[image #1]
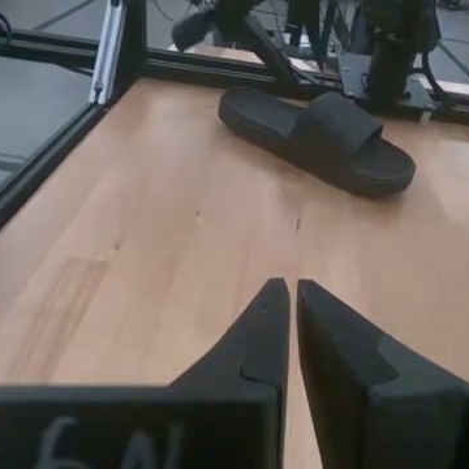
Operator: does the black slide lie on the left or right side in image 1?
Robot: right
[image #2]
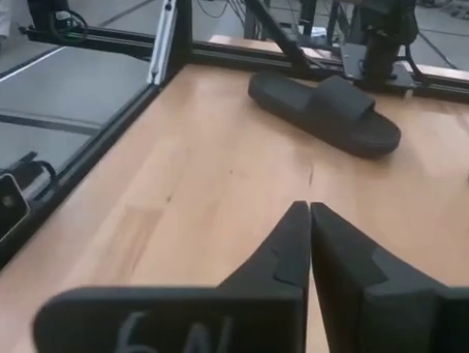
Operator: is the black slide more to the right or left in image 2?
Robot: right
